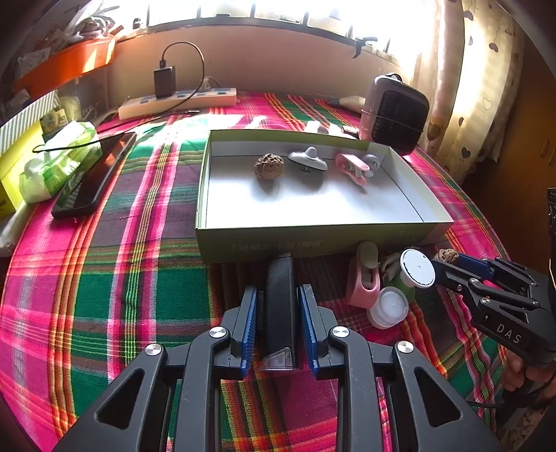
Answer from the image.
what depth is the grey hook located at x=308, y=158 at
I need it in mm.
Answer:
211 mm.
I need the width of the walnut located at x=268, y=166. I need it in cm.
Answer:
2.8 cm.
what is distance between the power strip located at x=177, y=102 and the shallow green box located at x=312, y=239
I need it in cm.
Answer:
38.5 cm.
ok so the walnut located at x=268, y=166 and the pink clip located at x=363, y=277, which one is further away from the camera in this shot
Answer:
The walnut.
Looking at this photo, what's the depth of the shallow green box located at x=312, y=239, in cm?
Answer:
14.2 cm.
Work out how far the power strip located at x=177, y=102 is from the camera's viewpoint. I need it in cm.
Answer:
32.2 cm.
